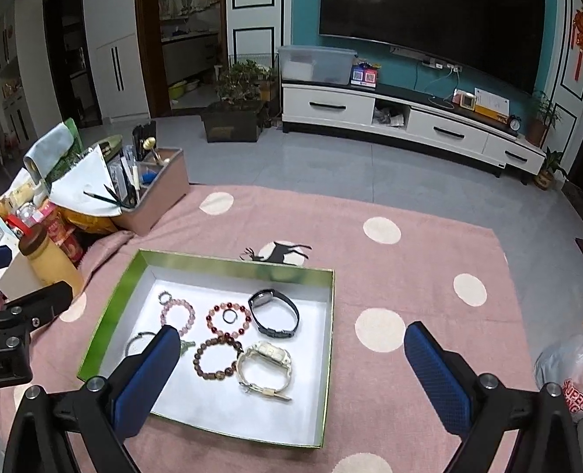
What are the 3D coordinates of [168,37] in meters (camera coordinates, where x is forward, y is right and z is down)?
(2.134, -1.351, -2.208)

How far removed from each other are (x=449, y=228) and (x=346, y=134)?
144.9cm

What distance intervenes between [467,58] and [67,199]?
220.2cm

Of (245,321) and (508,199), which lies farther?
(508,199)

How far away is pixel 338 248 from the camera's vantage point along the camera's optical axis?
44.7cm

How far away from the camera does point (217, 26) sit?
283.7cm

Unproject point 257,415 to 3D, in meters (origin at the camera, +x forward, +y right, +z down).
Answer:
(0.256, -0.040, 0.203)

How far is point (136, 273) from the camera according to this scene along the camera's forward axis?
13.30 inches

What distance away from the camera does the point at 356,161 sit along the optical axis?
1571 mm

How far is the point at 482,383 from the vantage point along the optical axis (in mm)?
58

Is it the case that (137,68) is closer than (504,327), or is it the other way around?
(504,327)

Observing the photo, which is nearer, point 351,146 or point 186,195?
point 186,195

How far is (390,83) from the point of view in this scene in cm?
165.0

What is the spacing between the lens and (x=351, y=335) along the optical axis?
33.4cm

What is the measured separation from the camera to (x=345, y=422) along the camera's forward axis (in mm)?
251

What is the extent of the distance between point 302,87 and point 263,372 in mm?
1683

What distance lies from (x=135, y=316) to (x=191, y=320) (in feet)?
0.295

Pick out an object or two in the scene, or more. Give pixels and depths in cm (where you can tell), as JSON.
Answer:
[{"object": "cream watch", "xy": [266, 370], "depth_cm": 29.7}, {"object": "white plastic bag", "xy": [582, 380]}]
